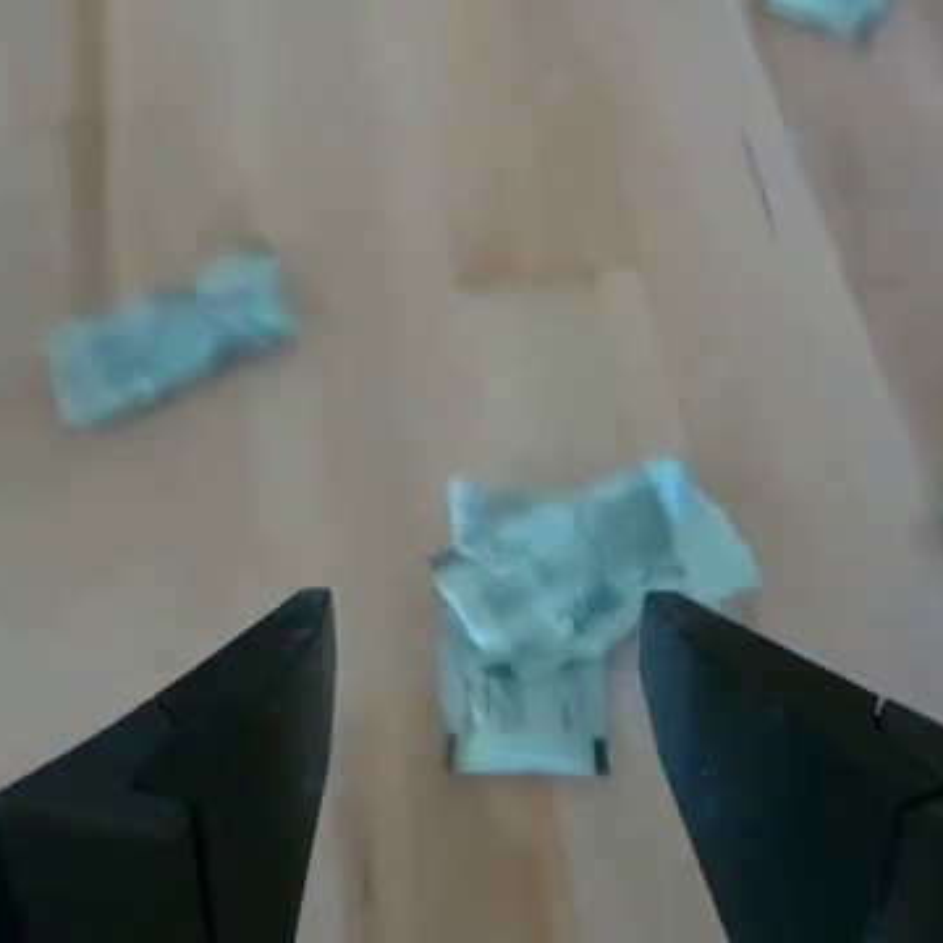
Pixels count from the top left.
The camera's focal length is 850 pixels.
How far ahead, along the approach direction, is the crumpled Stevia sachet at pixel [577, 590] from the gripper fingers? About 5.0cm, forward only.
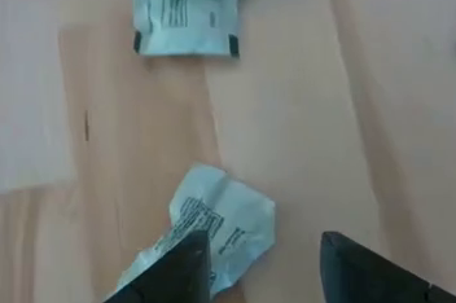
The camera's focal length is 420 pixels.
How far ahead, along the approach direction, is the crumpled sachet at pixel [237, 220] from the gripper fingers? About 1.0cm, forward only.
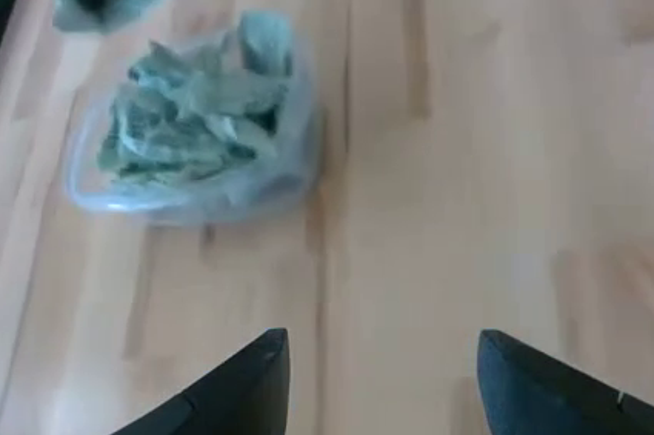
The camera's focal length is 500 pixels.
How far ahead, along the approach direction, is the bin at pixel [190, 129] from the gripper fingers? About 15.7cm, forward only.
